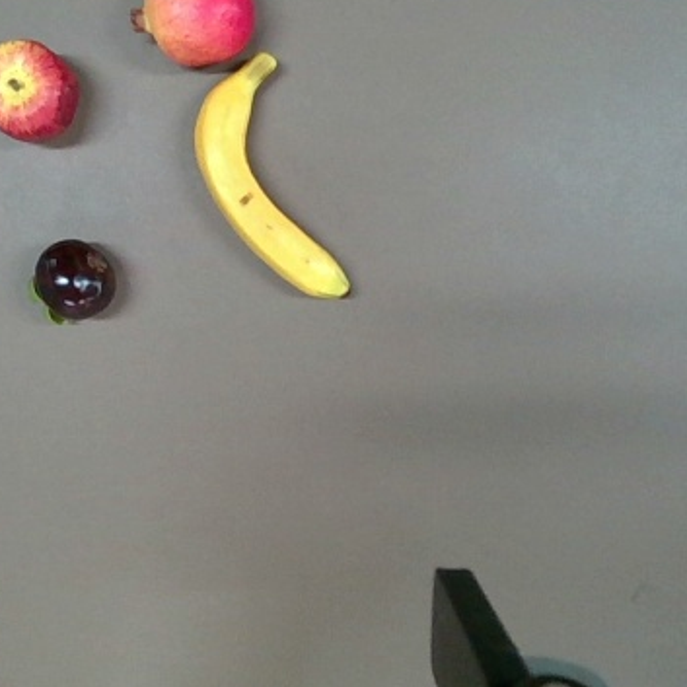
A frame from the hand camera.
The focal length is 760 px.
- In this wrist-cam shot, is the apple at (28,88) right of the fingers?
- No
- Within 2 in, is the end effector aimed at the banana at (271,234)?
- No
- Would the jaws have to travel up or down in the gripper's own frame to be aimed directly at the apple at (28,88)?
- Up
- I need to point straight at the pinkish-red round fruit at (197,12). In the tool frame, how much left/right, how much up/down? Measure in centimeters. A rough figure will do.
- 3 cm to the left; 24 cm up
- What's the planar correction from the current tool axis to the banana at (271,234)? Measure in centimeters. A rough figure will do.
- 2 cm to the right; 9 cm up
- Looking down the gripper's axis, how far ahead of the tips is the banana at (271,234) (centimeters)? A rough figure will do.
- 41 cm
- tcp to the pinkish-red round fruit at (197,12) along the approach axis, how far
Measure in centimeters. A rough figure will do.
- 37 cm
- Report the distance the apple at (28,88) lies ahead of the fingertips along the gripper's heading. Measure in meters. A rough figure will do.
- 0.38 m
